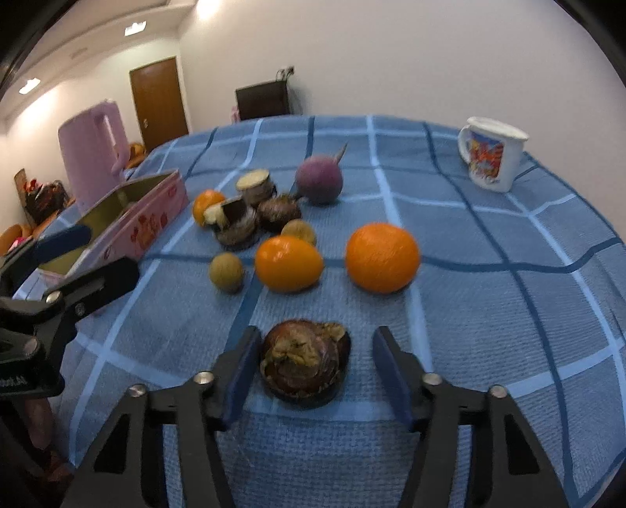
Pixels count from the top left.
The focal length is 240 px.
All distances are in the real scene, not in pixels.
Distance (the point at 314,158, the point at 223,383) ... 20.9 cm
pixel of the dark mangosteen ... 307,363
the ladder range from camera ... Ladder not found
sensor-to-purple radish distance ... 21.3 cm
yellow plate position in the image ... Not found
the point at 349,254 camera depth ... 14.7 cm
